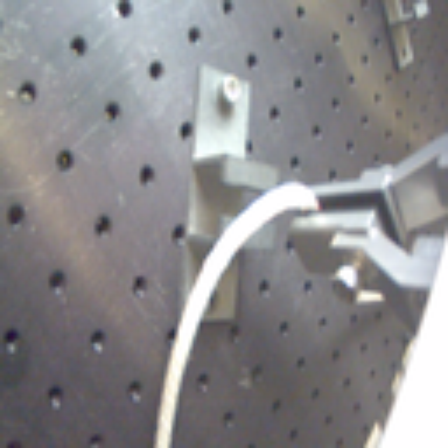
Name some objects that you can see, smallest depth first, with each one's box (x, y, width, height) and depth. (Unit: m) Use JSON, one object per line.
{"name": "gray plastic bracket", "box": [182, 66, 98, 256], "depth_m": 0.135}
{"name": "metal bolt", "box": [220, 74, 22, 31], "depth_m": 0.161}
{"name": "gray plastic bracket", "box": [382, 0, 48, 70], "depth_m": 0.248}

